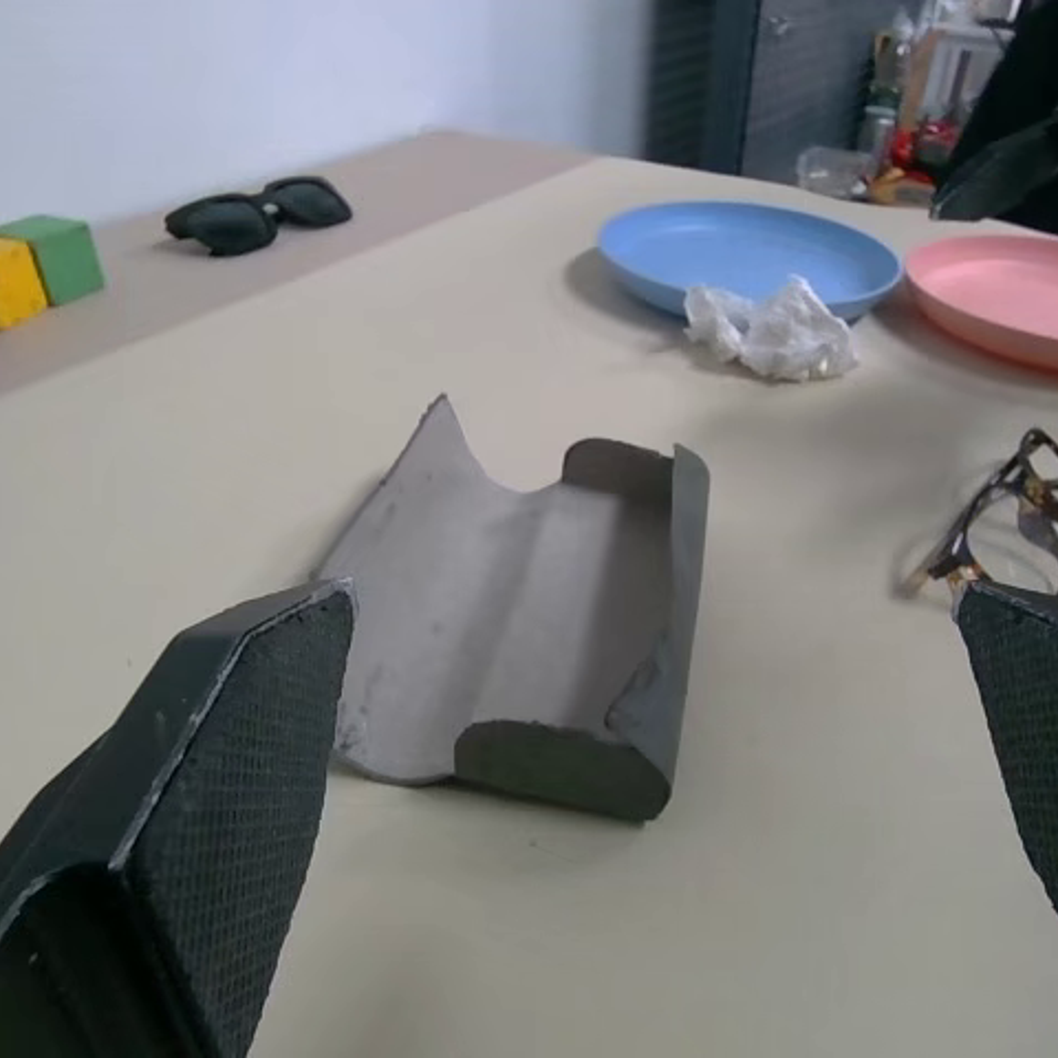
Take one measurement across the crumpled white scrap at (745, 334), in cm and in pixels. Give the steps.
True span ≈ 8.1 cm
Endpoints: (691, 340), (845, 324)
Span in pixels = √((845 - 691)² + (340 - 324)²) = 155 px
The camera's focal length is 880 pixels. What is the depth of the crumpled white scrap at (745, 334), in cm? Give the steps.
Distance = focal length × true span / span in pixels = 880 × 8.1 / 155 = 46.0 cm
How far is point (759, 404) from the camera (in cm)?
43.1
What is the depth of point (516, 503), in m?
0.347
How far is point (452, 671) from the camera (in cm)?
26.8
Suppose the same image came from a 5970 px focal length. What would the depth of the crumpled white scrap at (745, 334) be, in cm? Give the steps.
Distance = focal length × true span / span in pixels = 5970 × 8.1 / 155 = 312.0 cm
